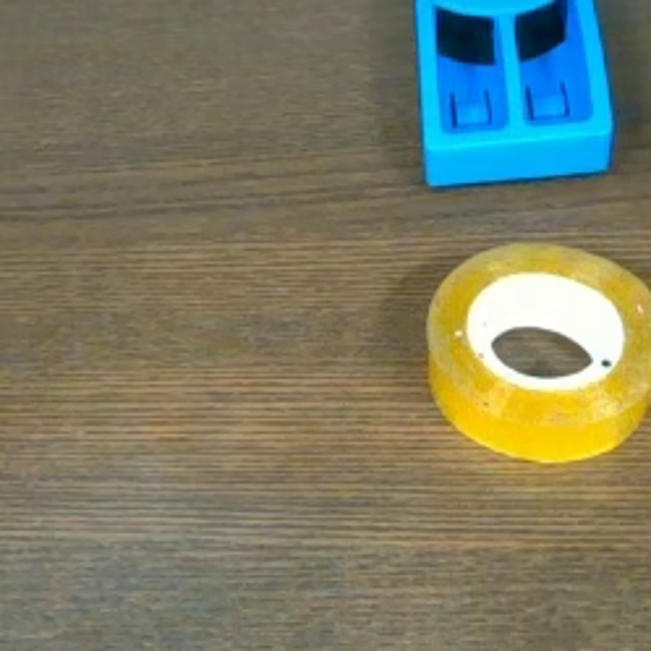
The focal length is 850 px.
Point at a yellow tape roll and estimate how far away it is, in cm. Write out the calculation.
Position in the image: (552, 288)
Edges: (546, 247), (546, 461)
Size in the image = 461 − 247 = 214 px
Actual size ≈ 5.5 cm
Depth = focal length × actual size ÷ size in the image = 850 × 5.5 ÷ 214 = 21.8 cm
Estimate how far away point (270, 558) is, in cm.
20.3
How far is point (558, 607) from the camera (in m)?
0.19
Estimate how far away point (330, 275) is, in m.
0.24
